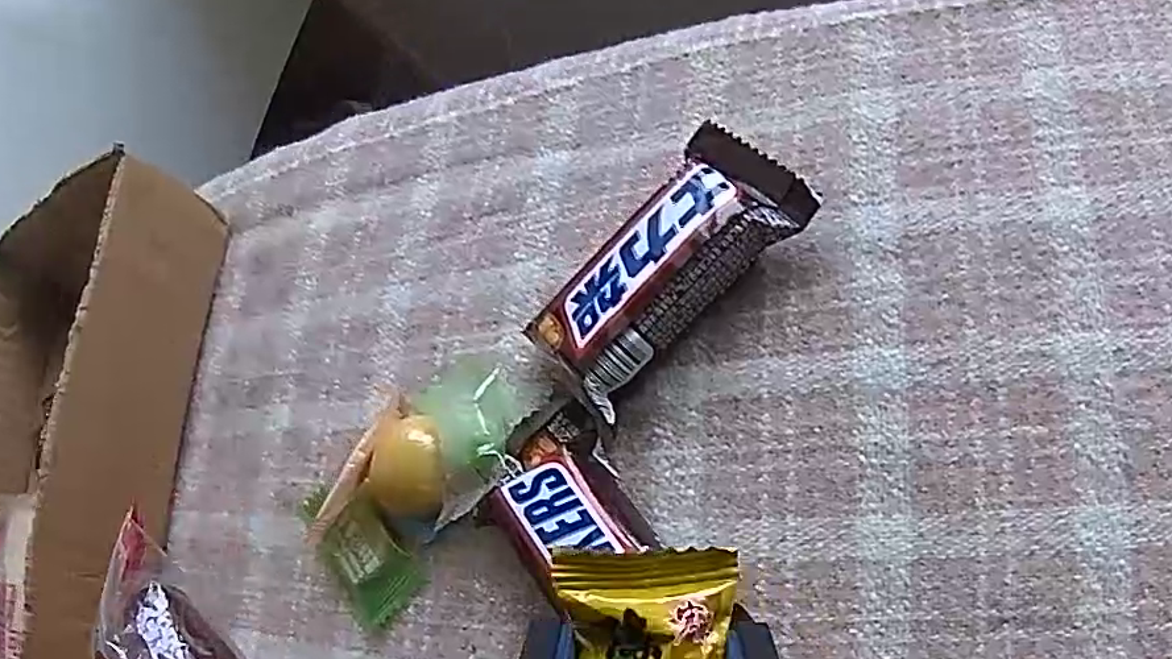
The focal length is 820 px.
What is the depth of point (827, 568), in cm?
17.1
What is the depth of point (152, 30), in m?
0.467
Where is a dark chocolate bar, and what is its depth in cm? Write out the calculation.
Location: (731, 199)
Edges: (562, 362), (770, 158)
Apparent size = sqrt((770 - 562)^2 + (362 - 158)^2) = 291 px
Actual size: about 7.2 cm
Distance = focal length * actual size / apparent size = 820 * 7.2 / 291 = 20.3 cm
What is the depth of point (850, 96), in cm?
20.2
